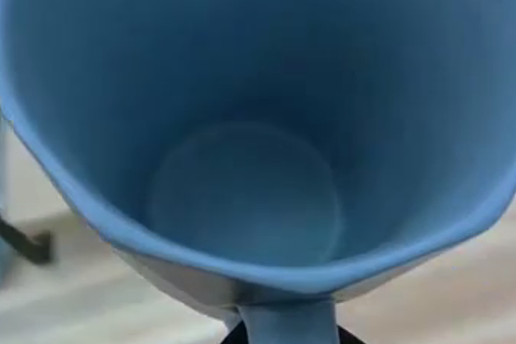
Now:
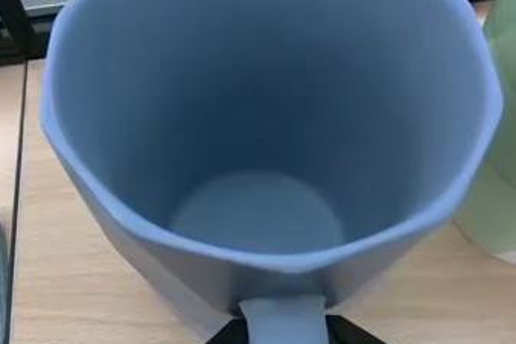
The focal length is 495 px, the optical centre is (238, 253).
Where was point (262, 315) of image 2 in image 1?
moved
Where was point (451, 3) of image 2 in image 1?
out of view
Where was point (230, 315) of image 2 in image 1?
on the gripper
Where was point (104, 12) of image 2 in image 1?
out of view
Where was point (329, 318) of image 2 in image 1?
on the gripper
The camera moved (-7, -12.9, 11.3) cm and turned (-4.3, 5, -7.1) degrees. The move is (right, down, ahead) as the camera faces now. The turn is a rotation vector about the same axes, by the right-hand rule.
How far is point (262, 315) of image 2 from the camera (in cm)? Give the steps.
In image 1: it moved, so can't triangulate
Depth ≈ 8.9 cm
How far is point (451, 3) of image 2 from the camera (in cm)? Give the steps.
In image 1: out of view, so can't triangulate
Depth ≈ 9.4 cm
